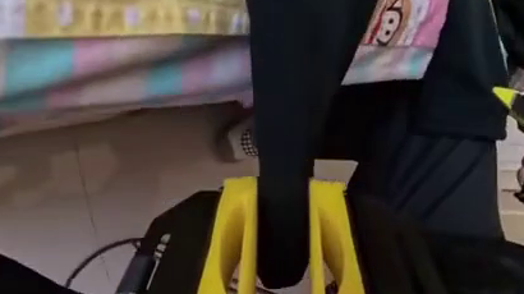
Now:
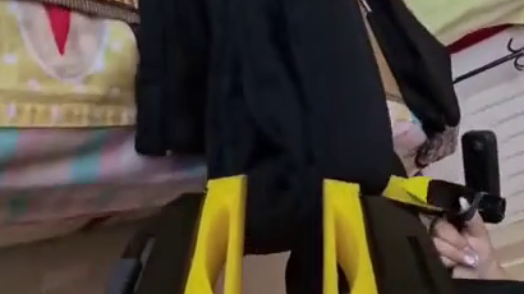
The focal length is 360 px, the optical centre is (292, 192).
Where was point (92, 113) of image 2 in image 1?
[186, 15]
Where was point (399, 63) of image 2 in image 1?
out of view
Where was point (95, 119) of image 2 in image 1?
[191, 24]
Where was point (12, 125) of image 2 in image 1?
[66, 35]
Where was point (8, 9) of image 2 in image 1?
out of view
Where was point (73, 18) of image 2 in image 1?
out of view
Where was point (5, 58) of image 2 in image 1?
out of view
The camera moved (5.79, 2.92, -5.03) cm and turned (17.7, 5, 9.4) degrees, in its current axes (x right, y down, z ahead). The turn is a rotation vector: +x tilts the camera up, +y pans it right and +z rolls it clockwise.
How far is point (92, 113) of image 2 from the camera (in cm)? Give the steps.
Same point in image 1: (186, 15)
Lens distortion: too large to triangulate
Estimated depth ~ 20.9 cm
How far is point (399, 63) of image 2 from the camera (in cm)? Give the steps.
Same point in image 1: out of view, so can't triangulate
Estimated depth ~ 75.3 cm
